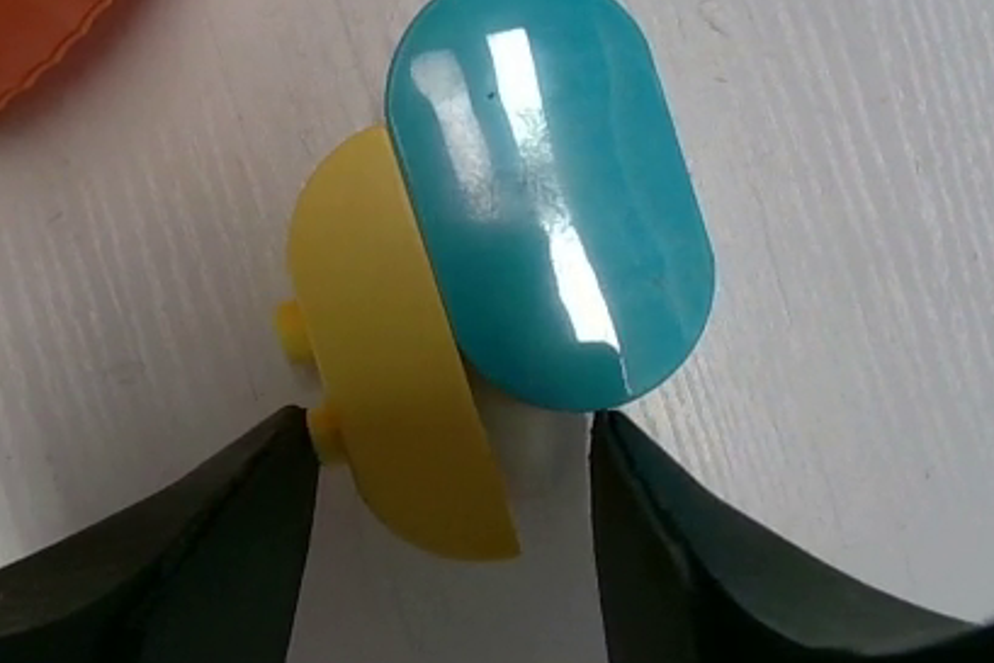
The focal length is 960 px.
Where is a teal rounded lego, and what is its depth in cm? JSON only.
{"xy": [526, 110], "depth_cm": 12.5}
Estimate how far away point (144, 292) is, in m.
0.16
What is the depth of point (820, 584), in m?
0.08
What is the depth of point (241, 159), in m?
0.16
